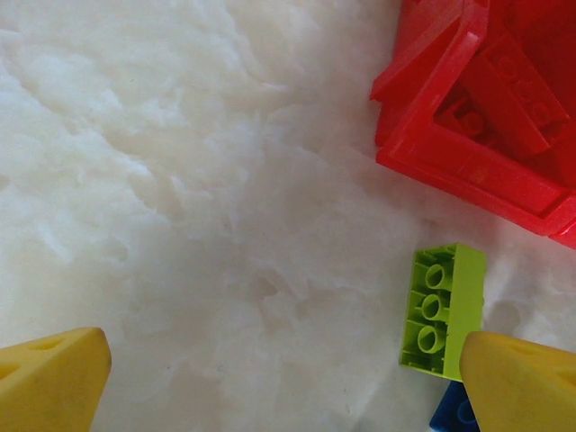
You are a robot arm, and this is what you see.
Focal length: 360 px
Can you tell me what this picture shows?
Two yellow gripper fingers reach over a pale, marbled surface with a lime green toy brick, a partly hidden blue brick and a red container holding red bricks.
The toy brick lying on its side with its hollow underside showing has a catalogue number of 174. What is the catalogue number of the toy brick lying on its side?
It's 174.
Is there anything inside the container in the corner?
Yes, there is.
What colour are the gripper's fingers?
The gripper's fingers are yellow.
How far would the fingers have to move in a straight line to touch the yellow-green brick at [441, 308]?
Something like 4.4 inches.
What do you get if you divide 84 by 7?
Dividing 84 by 7 gives 12.
